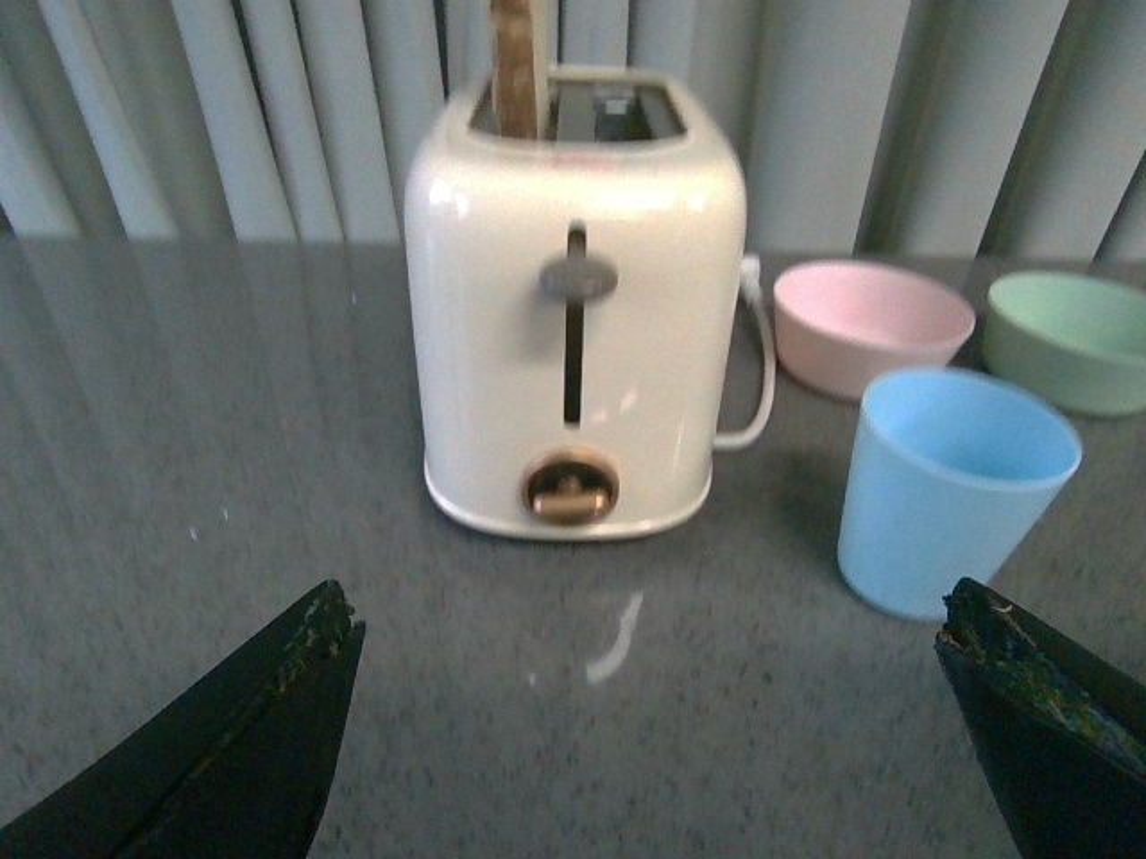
How is the toaster positioned relative to the camera? Give its x, y, z in centimeters, where the axes are x right, y down, z forward.
0.1, -5.8, 22.5
